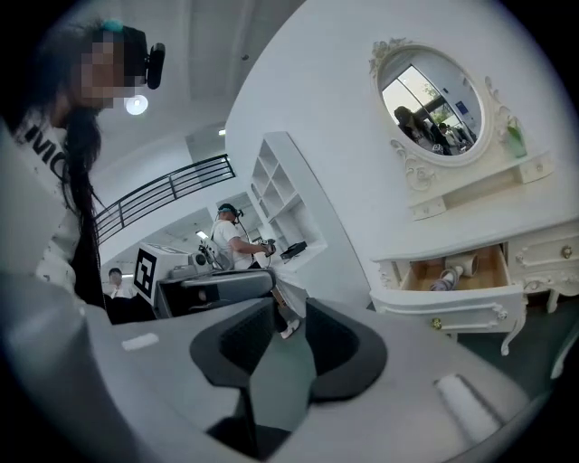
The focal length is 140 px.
Along the camera's viewing axis, the surface at (292, 196) is 1134 mm out.
Of the surface at (242, 123) and the surface at (195, 183), the one farther from the camera is the surface at (195, 183).
The distance from the camera to the surface at (361, 301) is 1050 mm.
The distance of the surface at (358, 174) from the surface at (168, 228) is about 3522 mm.
By my estimate, the surface at (206, 303) is 106 mm from the camera.
